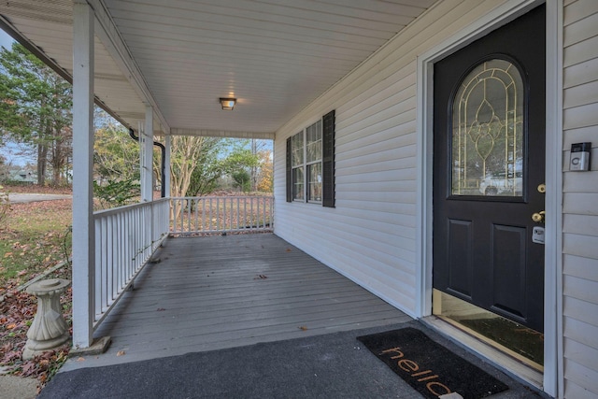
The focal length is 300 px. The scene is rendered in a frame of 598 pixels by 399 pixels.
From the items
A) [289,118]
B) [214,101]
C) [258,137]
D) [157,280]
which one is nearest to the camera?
[157,280]

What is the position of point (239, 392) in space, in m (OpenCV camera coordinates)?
(-0.31, 1.02, 1.61)

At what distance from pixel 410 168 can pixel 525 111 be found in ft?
3.15

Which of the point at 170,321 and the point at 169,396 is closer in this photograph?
the point at 169,396

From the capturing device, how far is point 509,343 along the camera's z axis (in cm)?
214

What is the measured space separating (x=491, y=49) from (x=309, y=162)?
3.44 m

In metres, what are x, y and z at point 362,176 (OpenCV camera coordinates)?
(0.71, -0.26, 3.44)

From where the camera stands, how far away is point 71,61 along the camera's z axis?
320 cm

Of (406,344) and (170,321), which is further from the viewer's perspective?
(170,321)

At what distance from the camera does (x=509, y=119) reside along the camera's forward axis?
1.84 m

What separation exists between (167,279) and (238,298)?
3.85 feet

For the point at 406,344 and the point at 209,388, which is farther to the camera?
the point at 406,344

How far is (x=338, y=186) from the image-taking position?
405cm

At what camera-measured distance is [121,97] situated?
4492mm

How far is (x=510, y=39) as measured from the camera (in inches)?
72.1

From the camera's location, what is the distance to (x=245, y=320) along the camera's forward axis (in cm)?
251

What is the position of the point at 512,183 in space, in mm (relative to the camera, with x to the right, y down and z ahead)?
(1285, -96, 1828)

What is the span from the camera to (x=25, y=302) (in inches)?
126

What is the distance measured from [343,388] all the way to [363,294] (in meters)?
1.54

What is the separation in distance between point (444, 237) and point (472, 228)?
29cm

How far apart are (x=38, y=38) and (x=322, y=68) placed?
2703mm

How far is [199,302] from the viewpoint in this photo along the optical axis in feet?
9.59

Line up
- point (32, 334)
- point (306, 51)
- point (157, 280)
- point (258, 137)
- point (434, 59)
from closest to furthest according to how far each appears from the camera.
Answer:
point (32, 334)
point (434, 59)
point (306, 51)
point (157, 280)
point (258, 137)
